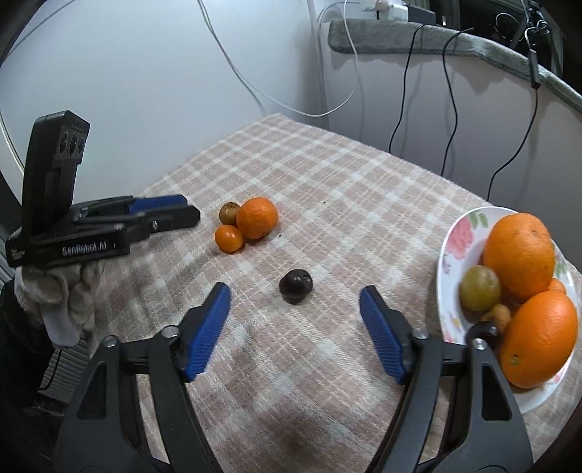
Does nudging the small dark round fruit at pixel <295, 285> toward the right edge of the picture mean closing in on the green fruit at pixel <479, 288> sideways? -> Yes
Would the white flowered plate at pixel <461, 250> be on the right or left hand side of a person looking over the camera's shoulder? -> Right
To slide the green fruit at pixel <479, 288> away from the small dark round fruit at pixel <295, 285>, which way do I push it, left or right, from the camera's view? -> Right
After a quarter turn to the left, which edge would the white flowered plate at pixel <461, 250> be closer to, the top or bottom? -> Top
